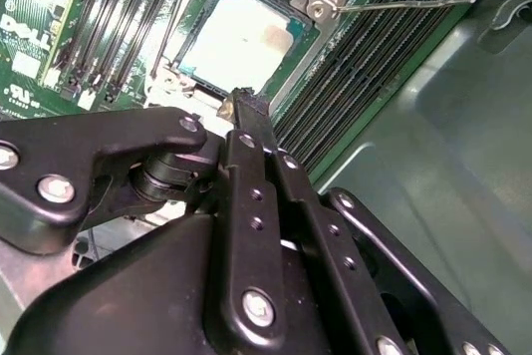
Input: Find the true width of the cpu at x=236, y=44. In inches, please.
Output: approx. 1.7 in
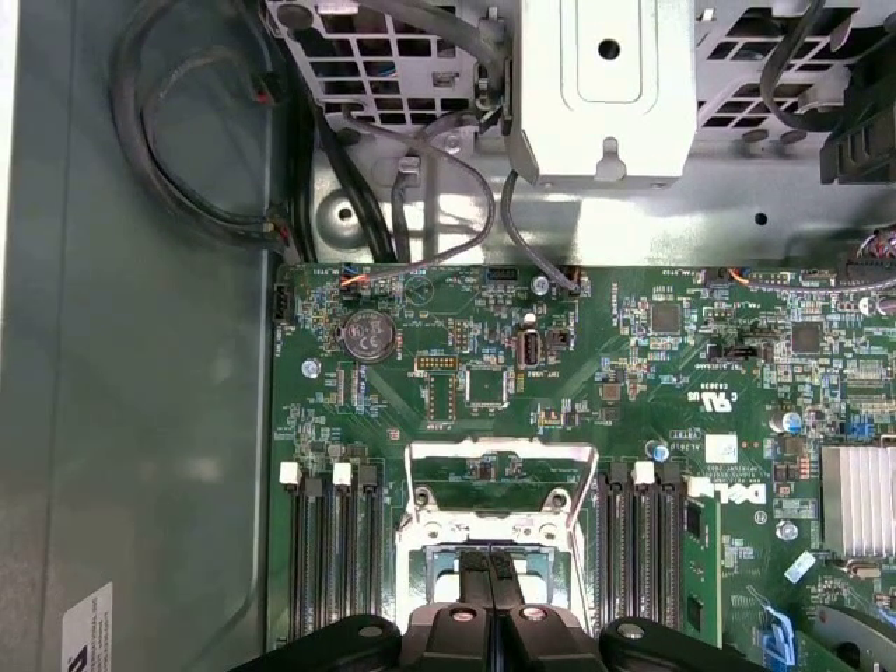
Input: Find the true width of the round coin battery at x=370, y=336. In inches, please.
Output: approx. 0.9 in
